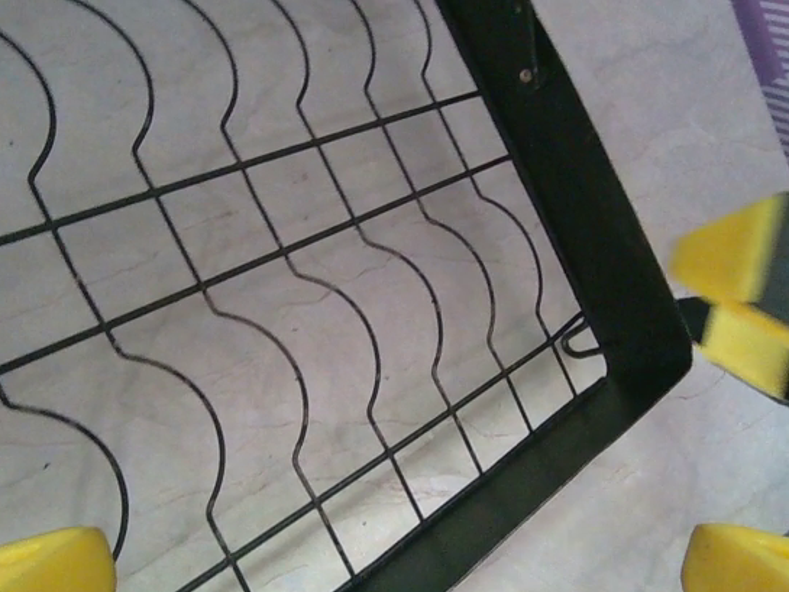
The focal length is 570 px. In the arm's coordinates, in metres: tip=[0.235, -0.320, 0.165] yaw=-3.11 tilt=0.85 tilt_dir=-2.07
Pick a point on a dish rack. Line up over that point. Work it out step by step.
Dish rack: pixel (306, 294)
Where the gripper would land: (206, 520)
Gap right in the image ≈ 0.035 m
Gap up in the image ≈ 0.094 m
Image right, in the arm's axes = (cos(yaw), sin(yaw)) = (cos(-3.11), sin(-3.11)) = (-1.000, -0.032)
Image up, in the arm's axes = (-sin(yaw), cos(yaw)) = (0.032, -1.000)
Move = gap right × image right + gap up × image up = 0.035 × (-1.000, -0.032) + 0.094 × (0.032, -1.000) = (-0.032, -0.095) m
Goal = tip + move = (0.235, -0.320) + (-0.032, -0.095) = (0.203, -0.415) m
Distance to move = √((-0.032)² + (-0.095)²) = 0.100 m
Lined up before moving (within 0.02 m)? 0.100 ≥ 0.02, so no
